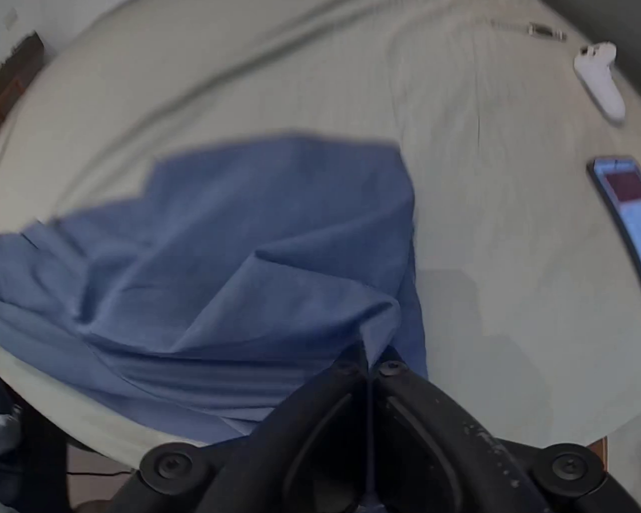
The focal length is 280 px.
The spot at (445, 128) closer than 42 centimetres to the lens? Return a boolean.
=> True
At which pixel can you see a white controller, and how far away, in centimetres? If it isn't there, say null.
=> (600, 80), 16 centimetres
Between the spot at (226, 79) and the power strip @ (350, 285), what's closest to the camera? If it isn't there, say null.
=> null
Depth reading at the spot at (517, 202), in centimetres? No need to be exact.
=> 16 centimetres
